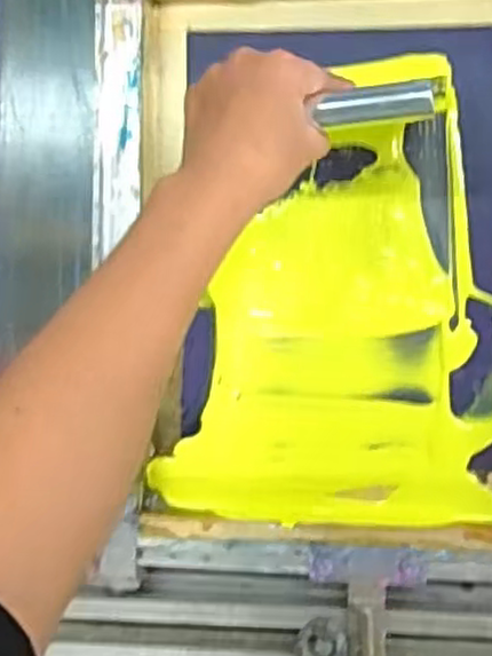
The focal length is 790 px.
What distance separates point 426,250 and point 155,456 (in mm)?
266

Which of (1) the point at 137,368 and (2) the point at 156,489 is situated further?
(2) the point at 156,489

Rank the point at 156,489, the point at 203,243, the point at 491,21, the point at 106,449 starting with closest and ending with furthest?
the point at 106,449
the point at 203,243
the point at 491,21
the point at 156,489

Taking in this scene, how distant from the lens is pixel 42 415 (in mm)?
361

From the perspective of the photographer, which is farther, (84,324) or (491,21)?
(491,21)

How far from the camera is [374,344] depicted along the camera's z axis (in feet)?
1.968

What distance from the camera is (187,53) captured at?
0.630 m

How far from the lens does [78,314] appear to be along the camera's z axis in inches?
15.50

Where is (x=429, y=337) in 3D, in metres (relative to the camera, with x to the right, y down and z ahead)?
(0.140, 0.007, 0.588)

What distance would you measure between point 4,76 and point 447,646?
56.5 centimetres

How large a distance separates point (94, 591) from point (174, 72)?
41.1cm

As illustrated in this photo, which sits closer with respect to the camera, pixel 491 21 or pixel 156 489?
pixel 491 21

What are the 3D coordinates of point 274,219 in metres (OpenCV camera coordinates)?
(0.023, -0.085, 0.615)

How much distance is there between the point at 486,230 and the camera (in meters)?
0.576

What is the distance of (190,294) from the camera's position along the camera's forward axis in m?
0.419

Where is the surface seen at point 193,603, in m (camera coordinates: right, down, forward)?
(-0.037, 0.212, 0.631)

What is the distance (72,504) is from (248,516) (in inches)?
11.30

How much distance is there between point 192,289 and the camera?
42.0 centimetres

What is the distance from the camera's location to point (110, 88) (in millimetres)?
621

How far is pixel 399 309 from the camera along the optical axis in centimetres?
59.2

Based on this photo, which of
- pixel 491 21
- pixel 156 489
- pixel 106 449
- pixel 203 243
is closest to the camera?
pixel 106 449

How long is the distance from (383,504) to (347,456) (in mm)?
46

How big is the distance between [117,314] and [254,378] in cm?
24.3
